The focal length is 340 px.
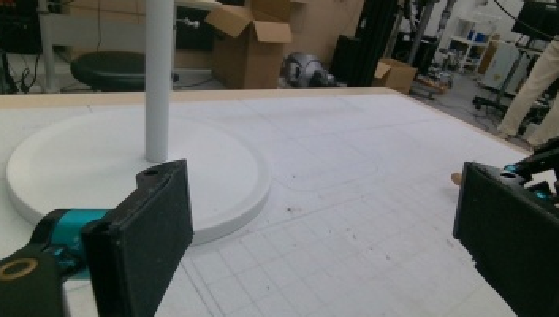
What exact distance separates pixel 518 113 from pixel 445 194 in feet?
8.72

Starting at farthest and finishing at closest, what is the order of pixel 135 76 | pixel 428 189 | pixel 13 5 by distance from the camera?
pixel 13 5 > pixel 135 76 > pixel 428 189

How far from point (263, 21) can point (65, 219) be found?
2.23 m

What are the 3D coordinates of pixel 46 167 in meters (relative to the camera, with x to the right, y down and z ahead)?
(-0.180, 0.007, 0.269)

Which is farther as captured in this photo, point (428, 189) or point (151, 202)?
point (428, 189)

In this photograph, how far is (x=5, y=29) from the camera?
209.5 centimetres

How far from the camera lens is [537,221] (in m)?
0.07

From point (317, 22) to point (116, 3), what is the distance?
1.68 meters

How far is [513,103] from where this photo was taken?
8.212 feet

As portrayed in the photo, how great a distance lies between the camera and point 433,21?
3.56 meters

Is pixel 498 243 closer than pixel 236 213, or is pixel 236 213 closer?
pixel 498 243

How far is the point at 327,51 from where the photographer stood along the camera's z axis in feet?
10.71

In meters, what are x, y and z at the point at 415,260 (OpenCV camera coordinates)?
(0.110, 0.082, 0.272)

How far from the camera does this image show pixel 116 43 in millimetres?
1857

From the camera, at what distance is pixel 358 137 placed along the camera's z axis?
482mm

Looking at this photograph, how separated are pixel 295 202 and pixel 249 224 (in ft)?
0.18

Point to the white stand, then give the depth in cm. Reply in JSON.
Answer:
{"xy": [159, 68], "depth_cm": 26.6}

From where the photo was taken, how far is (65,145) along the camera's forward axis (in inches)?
11.85
